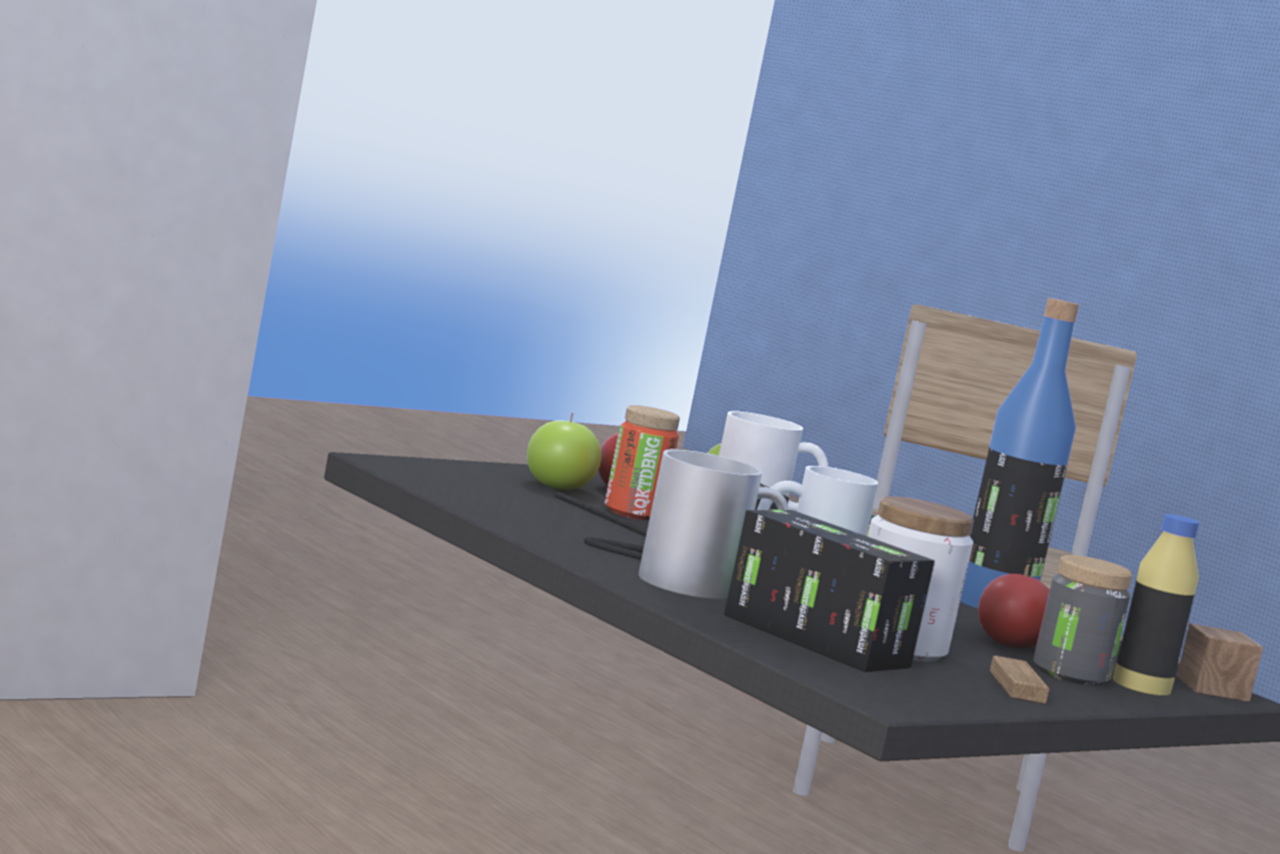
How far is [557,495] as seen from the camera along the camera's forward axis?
2235 mm

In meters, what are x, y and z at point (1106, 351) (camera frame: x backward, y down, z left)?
(-4.052, -0.138, -0.854)

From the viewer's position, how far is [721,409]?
7354mm

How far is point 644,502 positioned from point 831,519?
0.27 meters

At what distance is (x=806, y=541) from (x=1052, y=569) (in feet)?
7.13

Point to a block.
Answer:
[1219, 662]

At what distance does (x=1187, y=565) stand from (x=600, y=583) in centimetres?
50.1

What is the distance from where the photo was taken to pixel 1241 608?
5.49 metres

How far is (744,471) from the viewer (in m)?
1.97

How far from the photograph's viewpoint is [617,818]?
11.583 feet

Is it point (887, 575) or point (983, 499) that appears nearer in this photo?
point (887, 575)

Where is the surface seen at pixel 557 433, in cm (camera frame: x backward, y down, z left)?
(-226.0, 0.7, 8.4)

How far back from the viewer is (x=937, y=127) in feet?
21.59

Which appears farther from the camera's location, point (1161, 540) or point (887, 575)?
point (1161, 540)

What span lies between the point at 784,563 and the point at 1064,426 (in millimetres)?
403

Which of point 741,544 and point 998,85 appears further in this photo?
point 998,85

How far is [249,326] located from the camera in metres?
3.60

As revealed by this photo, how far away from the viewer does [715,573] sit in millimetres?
1918
